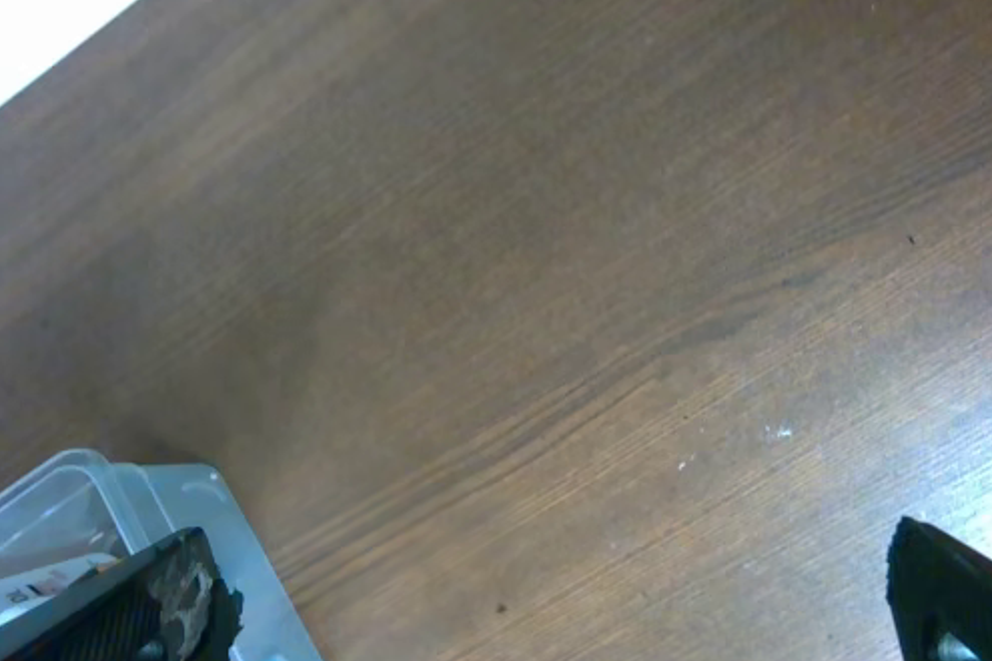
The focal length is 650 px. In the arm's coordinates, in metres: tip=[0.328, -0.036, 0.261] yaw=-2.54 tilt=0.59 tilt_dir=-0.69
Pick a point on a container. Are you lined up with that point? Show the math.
Container: at (85, 507)
Where the gripper would land: (618, 459)
Offset right in the image ≈ -0.269 m
Offset up in the image ≈ -0.026 m
Image right, in the arm's axes = (cos(yaw), sin(yaw)) = (cos(-2.54), sin(-2.54)) = (-0.824, -0.566)
Image up, in the arm's axes = (-sin(yaw), cos(yaw)) = (0.566, -0.824)
Move = offset right * image right + offset up * image up = -0.269 * (-0.824, -0.566) + (-0.026) * (0.566, -0.824) = (0.207, 0.174) m
Goal = tip + move = (0.328, -0.036) + (0.207, 0.174) = (0.535, 0.138) m
Distance to move = sqrt(0.207^2 + 0.174^2) = 0.270 m
Lined up (within 0.02 m)? 0.270 >= 0.02, so no
